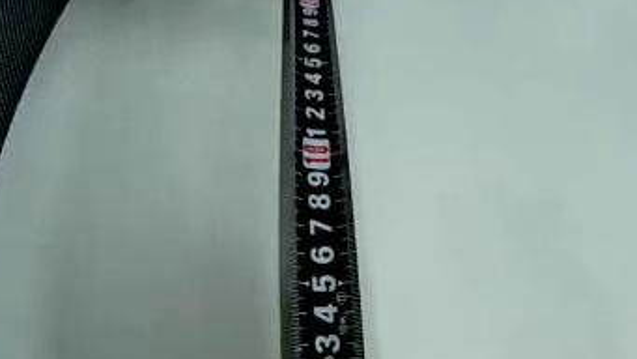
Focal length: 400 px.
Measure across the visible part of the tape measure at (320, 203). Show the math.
Real size ≈ 2.2 cm
Endpoints: (285, 206), (350, 201)
Apparent size = sqrt((350 - 285)^2 + (206 - 201)^2) = 65 px
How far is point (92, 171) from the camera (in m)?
0.15
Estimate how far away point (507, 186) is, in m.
0.15
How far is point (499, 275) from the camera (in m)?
0.14
